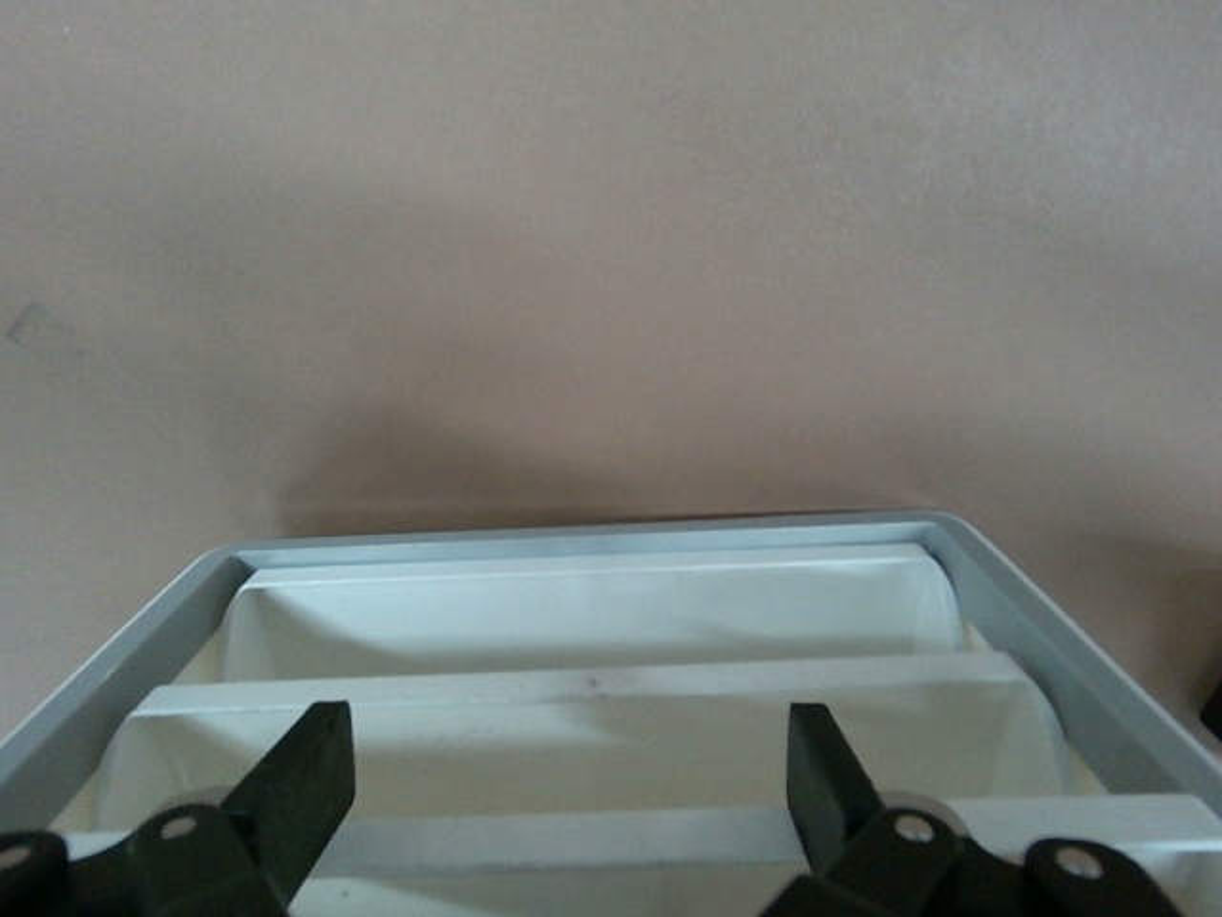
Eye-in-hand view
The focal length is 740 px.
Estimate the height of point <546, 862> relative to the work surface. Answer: Its height is 6.2 inches.
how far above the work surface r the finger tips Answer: The tips are 5.1 inches up.
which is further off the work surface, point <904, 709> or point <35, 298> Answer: Point <904, 709> is higher.
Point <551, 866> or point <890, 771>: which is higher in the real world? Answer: It's point <551, 866>.
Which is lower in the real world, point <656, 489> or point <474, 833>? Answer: It's point <656, 489>.
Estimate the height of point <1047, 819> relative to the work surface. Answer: It's 5.8 inches up.
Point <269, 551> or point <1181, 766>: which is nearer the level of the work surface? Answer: It's point <269, 551>.
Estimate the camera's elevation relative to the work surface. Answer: The camera is at 10.3 inches.
